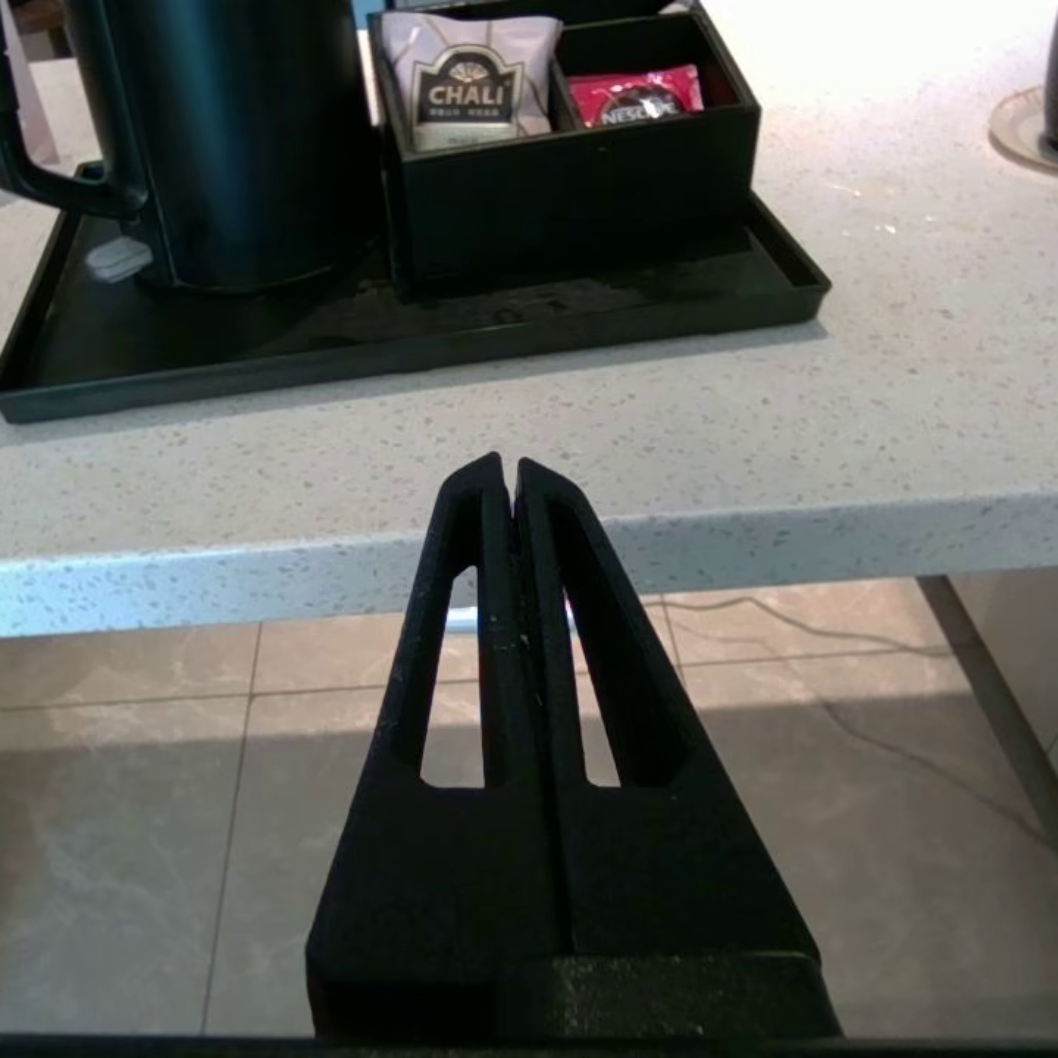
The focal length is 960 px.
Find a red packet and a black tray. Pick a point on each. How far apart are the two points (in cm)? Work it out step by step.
Red packet: at (619, 97), depth ≈ 48.3 cm
Black tray: at (115, 347), depth ≈ 44.7 cm
Difference across the image ≈ 27.6 cm
Depth difference = 48.3 - 44.7 = 3.6 cm
Straight-line distance = √(difference across the image² + depth difference²) = √(27.6² + 3.6²) = 27.8 cm
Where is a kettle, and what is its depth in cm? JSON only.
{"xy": [227, 90], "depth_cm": 41.2}
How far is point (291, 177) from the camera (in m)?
0.445
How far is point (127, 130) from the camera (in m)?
0.427
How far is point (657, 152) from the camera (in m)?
0.437
